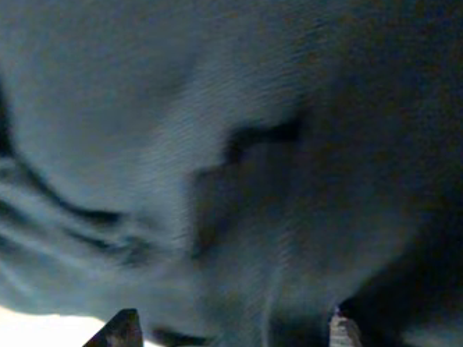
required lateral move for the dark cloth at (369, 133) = right
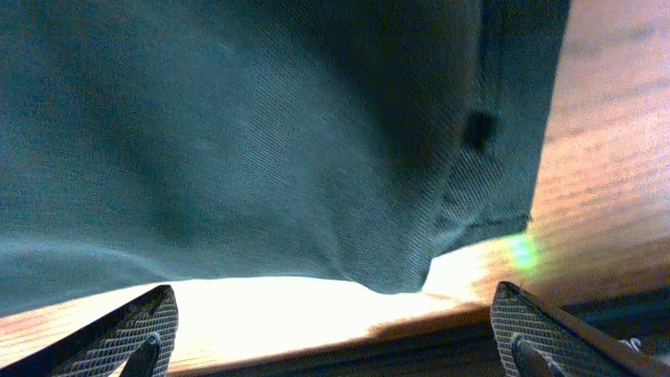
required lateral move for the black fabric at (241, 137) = left
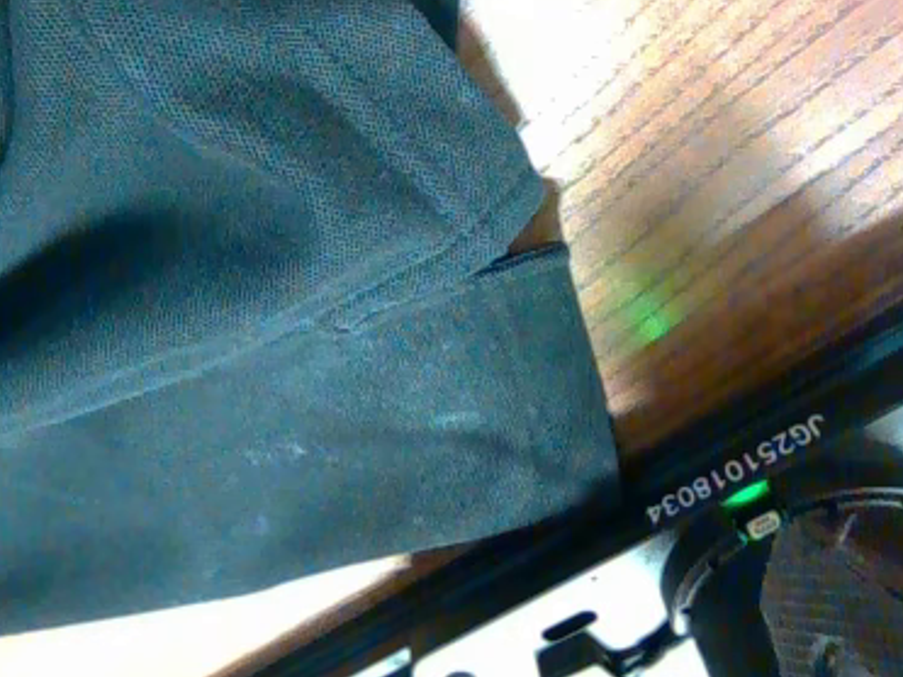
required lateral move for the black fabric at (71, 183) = left
